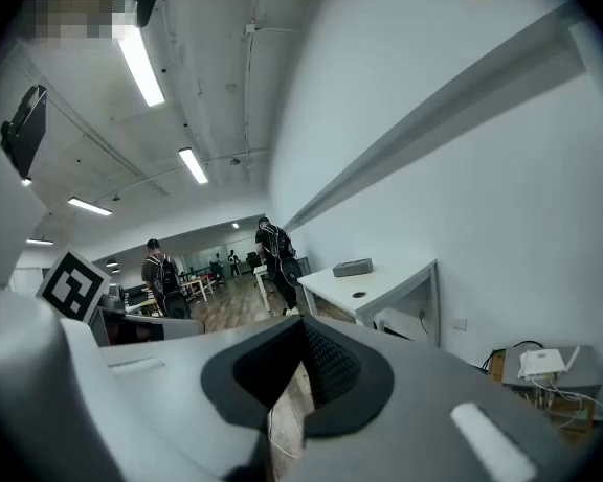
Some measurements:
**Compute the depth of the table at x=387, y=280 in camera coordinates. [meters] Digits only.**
0.72

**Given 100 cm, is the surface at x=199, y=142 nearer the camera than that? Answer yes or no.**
no

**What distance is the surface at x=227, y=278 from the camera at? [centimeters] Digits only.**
540

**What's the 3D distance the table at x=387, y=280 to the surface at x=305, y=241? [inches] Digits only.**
87

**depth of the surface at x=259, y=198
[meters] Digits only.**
4.64

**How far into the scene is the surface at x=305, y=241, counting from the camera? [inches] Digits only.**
114

